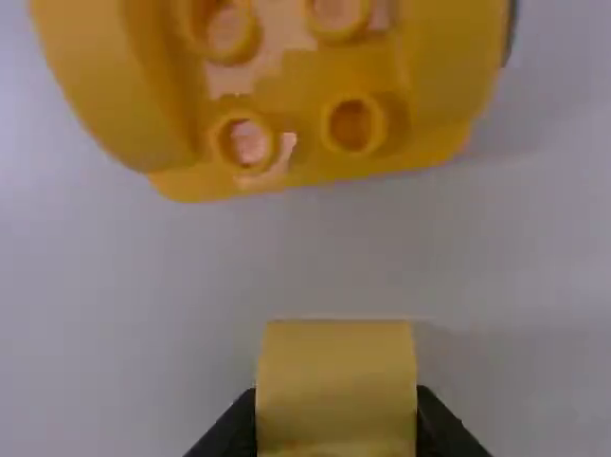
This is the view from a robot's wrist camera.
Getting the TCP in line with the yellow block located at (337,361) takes 0 centimeters to the left and 2 centimeters up.
